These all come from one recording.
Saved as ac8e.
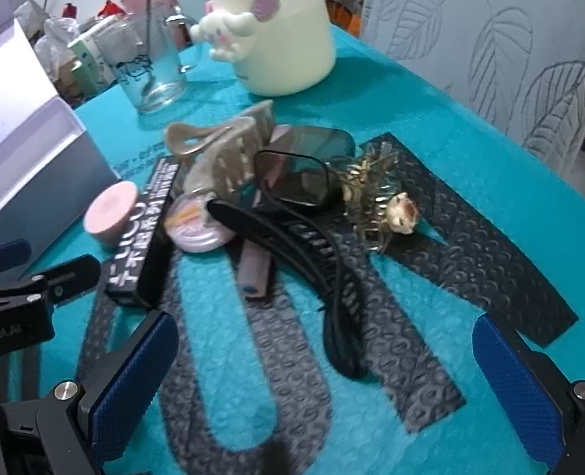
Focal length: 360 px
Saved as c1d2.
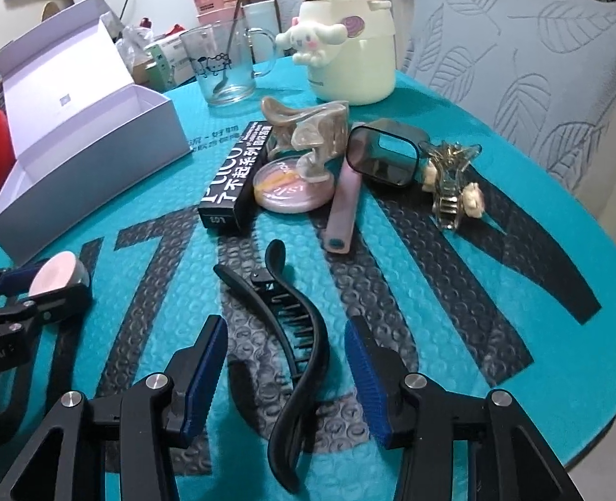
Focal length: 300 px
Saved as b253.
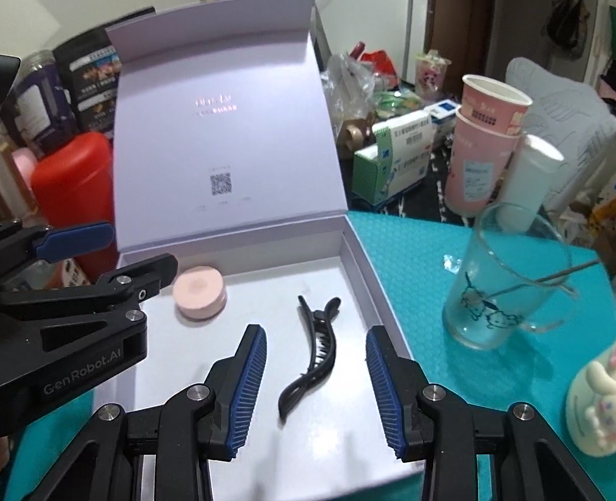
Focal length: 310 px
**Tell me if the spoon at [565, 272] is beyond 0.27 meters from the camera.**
No.

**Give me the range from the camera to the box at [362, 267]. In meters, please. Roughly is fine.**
0.26

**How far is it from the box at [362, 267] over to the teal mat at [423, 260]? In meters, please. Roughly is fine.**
0.09

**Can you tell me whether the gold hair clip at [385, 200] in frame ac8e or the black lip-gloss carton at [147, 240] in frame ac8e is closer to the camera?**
gold hair clip

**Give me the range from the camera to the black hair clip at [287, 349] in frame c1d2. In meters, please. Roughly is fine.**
0.12

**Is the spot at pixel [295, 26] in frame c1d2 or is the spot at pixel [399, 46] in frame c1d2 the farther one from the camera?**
spot at pixel [399, 46] in frame c1d2

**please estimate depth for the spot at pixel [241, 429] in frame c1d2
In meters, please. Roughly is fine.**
0.10

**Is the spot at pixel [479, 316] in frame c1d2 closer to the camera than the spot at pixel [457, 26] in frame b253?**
Yes.

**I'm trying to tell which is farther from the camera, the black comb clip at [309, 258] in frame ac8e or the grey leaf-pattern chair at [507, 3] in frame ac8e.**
grey leaf-pattern chair

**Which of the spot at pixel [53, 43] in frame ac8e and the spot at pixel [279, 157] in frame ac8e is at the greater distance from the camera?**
spot at pixel [53, 43] in frame ac8e

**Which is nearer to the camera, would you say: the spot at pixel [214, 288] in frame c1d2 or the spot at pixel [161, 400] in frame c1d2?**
spot at pixel [161, 400] in frame c1d2

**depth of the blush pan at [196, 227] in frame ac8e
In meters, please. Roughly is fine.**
0.21

